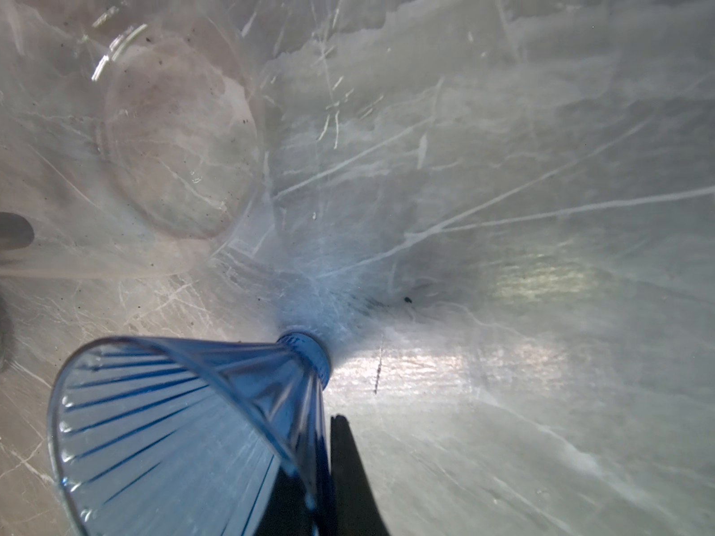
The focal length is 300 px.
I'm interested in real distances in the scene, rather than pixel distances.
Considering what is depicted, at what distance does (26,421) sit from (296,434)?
12.48 inches

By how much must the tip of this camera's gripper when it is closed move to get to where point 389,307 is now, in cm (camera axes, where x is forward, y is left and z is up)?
(3.7, -2.4, 3.2)

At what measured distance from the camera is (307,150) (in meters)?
0.124

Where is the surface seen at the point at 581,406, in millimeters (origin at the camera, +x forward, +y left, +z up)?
(125, -84, -49)

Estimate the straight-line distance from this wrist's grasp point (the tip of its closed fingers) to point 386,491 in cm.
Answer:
8.7

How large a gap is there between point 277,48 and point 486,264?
115mm

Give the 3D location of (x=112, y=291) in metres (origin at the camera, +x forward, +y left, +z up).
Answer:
(0.169, 0.150, -0.013)

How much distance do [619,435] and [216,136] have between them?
0.651 feet

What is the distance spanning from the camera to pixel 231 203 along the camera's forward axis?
0.137 metres

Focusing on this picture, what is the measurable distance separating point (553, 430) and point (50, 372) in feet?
1.036

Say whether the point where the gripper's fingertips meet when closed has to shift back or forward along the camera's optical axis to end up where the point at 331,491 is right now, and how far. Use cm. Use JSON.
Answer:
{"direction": "back", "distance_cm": 2.7}

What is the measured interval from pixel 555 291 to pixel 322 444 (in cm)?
9.5

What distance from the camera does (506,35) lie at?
10.1cm

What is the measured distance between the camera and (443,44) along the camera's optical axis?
0.105 meters

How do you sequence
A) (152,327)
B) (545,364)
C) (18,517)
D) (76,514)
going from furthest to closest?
1. (18,517)
2. (152,327)
3. (545,364)
4. (76,514)

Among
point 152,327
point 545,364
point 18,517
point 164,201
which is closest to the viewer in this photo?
point 545,364

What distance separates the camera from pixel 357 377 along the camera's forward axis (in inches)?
5.69

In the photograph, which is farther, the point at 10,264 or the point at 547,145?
the point at 10,264

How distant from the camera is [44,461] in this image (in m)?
0.235

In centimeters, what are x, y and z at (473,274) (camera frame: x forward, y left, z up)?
(12.2, -4.4, -0.2)

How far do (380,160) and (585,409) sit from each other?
118mm

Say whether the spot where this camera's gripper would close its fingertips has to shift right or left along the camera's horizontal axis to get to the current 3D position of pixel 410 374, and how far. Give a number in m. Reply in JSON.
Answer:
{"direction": "right", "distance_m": 0.034}

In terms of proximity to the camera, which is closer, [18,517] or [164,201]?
[164,201]

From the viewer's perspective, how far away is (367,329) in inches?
5.40

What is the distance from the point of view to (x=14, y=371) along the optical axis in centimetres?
21.5

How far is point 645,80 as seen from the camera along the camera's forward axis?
0.098m

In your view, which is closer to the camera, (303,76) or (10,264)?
(303,76)
